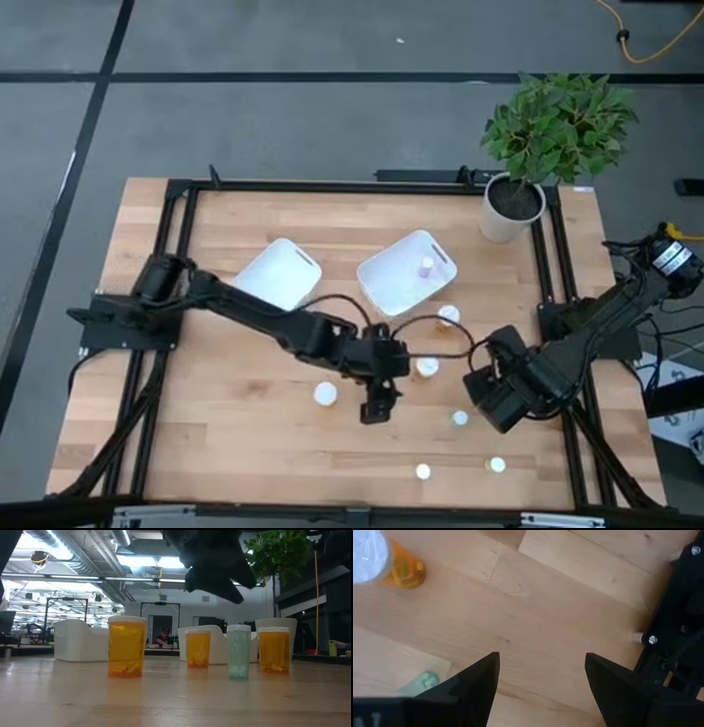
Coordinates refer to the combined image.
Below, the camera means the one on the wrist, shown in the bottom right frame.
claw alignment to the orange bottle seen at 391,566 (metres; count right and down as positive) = [-0.108, -0.053]
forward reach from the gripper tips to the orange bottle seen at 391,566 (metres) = 0.037
